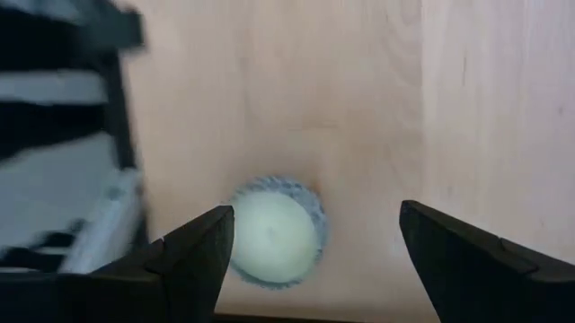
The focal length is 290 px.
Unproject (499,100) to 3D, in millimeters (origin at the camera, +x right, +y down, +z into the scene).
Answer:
(114, -34, 156)

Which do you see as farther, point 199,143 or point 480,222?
point 199,143

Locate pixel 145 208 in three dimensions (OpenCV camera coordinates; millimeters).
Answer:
(-110, 35, 222)

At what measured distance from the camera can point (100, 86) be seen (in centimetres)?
21.4

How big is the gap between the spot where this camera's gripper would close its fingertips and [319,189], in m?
0.081

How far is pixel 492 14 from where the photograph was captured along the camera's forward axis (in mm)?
149

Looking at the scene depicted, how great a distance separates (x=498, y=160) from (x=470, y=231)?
0.111 meters

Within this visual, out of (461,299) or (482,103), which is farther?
(482,103)

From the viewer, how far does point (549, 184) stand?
0.158 meters

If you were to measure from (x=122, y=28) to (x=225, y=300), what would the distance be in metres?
0.211

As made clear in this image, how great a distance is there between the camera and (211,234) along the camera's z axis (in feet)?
0.267

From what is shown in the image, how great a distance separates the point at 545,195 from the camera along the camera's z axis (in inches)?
6.27

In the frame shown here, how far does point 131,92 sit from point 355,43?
0.159 meters

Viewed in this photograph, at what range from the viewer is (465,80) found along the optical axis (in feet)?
0.518

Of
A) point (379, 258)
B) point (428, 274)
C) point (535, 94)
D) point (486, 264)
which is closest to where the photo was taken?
point (486, 264)

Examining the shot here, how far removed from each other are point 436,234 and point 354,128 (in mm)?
103

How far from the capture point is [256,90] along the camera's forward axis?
186 millimetres

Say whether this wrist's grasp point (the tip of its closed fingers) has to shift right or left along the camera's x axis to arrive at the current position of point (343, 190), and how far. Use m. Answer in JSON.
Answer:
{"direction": "right", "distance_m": 0.025}

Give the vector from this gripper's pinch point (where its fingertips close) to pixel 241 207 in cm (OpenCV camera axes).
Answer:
(-3.8, 0.8, 5.7)

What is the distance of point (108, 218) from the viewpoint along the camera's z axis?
19.9 centimetres

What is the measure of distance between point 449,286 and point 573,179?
0.137 m

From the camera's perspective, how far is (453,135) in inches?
6.48

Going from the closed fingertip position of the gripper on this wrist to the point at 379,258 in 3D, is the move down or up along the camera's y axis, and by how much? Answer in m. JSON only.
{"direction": "down", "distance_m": 0.045}

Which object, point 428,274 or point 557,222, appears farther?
point 557,222

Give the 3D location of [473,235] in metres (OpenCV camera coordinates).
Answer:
(0.048, 0.019, 0.074)

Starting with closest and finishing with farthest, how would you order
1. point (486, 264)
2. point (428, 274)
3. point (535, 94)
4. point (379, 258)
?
point (486, 264)
point (428, 274)
point (535, 94)
point (379, 258)

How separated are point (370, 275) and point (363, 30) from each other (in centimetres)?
15.4
